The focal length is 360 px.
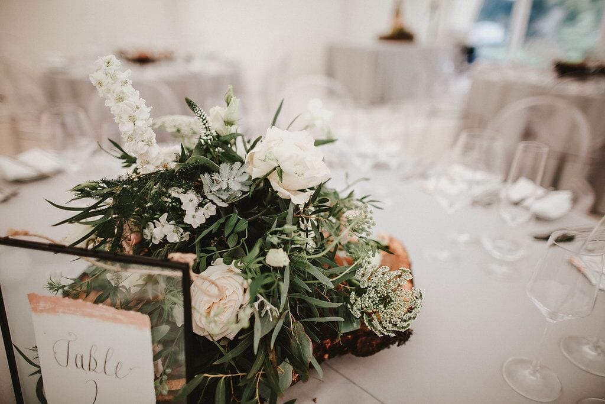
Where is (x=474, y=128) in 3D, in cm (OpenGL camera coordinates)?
(176, 75, -370)

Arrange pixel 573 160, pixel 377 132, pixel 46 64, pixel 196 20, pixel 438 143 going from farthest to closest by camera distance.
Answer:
pixel 196 20 → pixel 438 143 → pixel 46 64 → pixel 573 160 → pixel 377 132

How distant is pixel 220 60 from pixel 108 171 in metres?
2.84

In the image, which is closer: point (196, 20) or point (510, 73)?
point (510, 73)

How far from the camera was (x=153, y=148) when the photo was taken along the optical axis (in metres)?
0.58

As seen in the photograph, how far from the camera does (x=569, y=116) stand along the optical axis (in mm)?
2428

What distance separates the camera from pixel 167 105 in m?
2.61

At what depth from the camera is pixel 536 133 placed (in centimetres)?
250

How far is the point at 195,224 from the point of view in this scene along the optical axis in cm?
56

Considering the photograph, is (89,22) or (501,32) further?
(501,32)

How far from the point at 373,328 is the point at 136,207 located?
0.44m

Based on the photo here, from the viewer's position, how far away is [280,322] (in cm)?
53

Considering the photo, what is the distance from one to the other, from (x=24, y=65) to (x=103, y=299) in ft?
17.6

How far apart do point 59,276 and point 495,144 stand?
1185 mm

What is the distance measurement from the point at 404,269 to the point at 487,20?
8.77 metres

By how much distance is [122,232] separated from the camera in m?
0.57

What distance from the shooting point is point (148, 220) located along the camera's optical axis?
22.6 inches

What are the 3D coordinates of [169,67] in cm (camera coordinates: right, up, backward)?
(-127, 128, -346)

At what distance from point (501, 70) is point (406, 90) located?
2252 millimetres

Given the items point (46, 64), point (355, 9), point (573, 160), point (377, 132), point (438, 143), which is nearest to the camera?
point (377, 132)

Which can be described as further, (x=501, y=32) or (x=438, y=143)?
(x=501, y=32)

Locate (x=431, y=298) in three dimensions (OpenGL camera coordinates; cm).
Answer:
(32, -24, -90)

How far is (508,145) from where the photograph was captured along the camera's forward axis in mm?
2111
